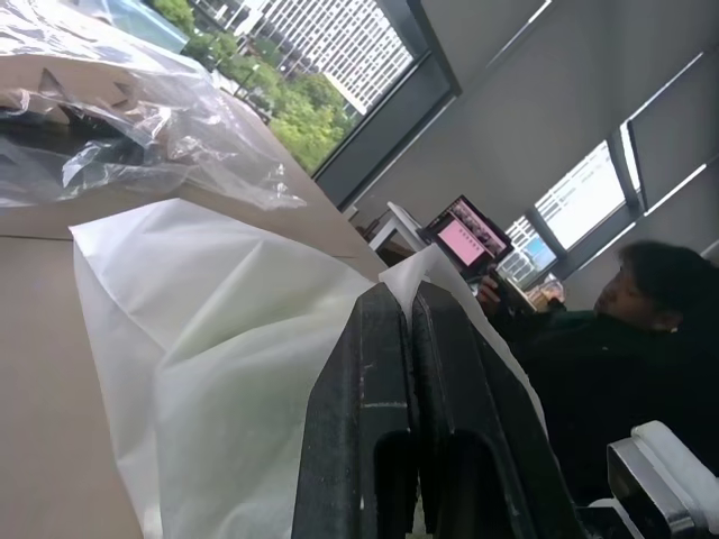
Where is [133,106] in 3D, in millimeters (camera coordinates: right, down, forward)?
(-151, -110, 296)

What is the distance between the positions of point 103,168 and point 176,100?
0.404 feet

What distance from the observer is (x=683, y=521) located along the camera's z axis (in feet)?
0.487

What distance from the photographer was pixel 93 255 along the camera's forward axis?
16.2cm

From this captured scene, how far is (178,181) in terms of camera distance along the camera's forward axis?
330 mm

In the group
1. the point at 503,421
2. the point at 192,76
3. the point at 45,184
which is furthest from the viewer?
the point at 192,76

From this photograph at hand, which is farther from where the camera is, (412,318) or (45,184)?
(45,184)

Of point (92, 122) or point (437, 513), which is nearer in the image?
point (437, 513)

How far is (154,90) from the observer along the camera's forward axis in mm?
327

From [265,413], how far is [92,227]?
0.121m

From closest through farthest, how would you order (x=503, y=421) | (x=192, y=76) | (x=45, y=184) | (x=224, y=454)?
(x=503, y=421), (x=224, y=454), (x=45, y=184), (x=192, y=76)

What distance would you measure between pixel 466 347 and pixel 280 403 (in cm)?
5.0

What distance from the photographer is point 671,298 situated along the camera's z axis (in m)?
0.918

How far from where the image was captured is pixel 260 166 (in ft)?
1.435

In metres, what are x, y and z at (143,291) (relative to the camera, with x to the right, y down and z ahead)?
(-0.068, 0.007, 0.140)

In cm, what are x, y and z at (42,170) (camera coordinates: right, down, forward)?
(-15.7, -4.9, 21.7)

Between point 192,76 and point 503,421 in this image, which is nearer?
point 503,421

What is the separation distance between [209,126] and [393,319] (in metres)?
0.356

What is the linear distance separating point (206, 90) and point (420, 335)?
0.419 m

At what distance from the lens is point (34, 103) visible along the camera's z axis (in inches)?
8.89

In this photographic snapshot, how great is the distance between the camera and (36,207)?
0.204m

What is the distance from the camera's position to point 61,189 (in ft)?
0.720
